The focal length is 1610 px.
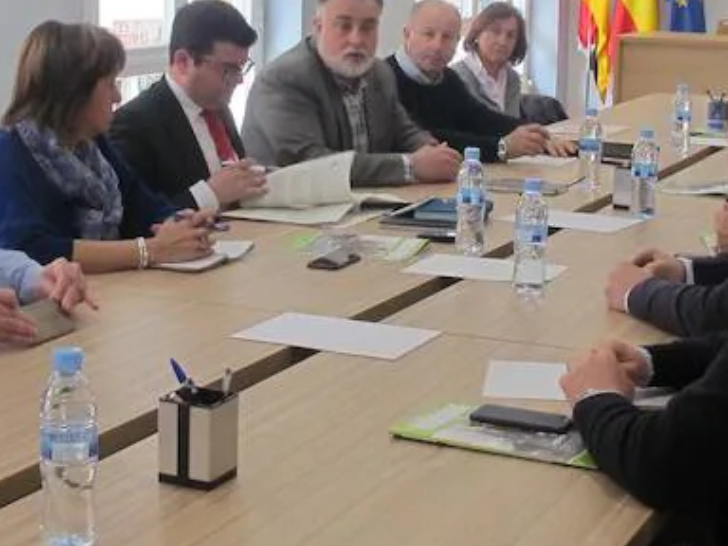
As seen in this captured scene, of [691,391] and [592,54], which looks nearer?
[691,391]

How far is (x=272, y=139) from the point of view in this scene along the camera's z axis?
4.93 m

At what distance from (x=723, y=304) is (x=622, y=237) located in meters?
1.16

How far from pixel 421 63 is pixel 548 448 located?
379cm

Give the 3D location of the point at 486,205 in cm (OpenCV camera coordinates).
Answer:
(31, -17, 420)

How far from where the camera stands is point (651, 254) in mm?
3439

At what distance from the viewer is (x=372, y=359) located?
2.79 m

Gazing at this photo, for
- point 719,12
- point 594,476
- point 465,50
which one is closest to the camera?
point 594,476

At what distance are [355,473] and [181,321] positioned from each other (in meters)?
0.95

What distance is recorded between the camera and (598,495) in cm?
212

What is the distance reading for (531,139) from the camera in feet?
18.3

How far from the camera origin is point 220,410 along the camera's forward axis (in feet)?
6.83

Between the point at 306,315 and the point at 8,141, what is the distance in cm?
84

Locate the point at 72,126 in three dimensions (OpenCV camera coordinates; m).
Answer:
(-0.64, -0.33, 3.52)

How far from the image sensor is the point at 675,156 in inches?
229

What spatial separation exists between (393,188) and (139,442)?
264cm

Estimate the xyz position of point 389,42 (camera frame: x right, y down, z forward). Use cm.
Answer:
(16, -145, 1014)

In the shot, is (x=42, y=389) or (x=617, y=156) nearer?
(x=42, y=389)

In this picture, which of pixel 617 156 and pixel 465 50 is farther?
pixel 465 50

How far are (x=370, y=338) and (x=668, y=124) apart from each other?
4.13 meters

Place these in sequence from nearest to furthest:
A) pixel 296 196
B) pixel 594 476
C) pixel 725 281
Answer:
pixel 594 476, pixel 725 281, pixel 296 196

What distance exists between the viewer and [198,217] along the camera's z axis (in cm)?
362

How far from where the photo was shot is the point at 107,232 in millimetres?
3706
